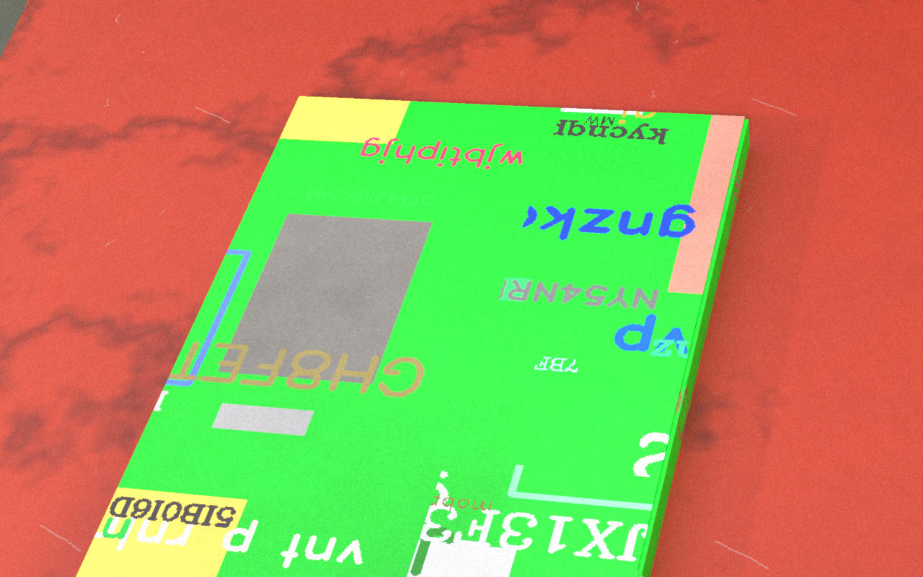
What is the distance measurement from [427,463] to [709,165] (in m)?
0.12

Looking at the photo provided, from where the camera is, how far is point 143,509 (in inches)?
21.01

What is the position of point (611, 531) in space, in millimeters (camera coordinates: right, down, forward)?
(34, 55, 509)

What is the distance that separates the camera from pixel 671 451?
528mm

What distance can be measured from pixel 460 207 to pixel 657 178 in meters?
0.05

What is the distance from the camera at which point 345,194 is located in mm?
611

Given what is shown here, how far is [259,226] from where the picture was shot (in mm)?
606

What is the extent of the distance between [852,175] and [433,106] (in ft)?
0.39

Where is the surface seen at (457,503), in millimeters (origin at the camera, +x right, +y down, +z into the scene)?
(-1, 50, 522)

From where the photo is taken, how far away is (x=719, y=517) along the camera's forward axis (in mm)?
521

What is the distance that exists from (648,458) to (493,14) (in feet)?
0.66

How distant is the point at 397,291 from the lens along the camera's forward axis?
0.58m

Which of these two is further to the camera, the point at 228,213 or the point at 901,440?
the point at 228,213

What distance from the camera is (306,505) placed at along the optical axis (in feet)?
1.73

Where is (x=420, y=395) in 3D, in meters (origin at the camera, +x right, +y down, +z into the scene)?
(-0.010, 0.026, 0.550)

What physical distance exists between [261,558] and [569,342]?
0.316ft

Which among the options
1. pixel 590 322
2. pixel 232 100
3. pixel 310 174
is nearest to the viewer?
pixel 590 322

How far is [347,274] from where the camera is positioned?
58.7 cm

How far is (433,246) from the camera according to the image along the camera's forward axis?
23.25 inches

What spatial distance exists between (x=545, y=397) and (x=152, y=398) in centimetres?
10.5

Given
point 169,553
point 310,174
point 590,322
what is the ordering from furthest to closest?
point 310,174
point 590,322
point 169,553

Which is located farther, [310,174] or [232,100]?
[232,100]
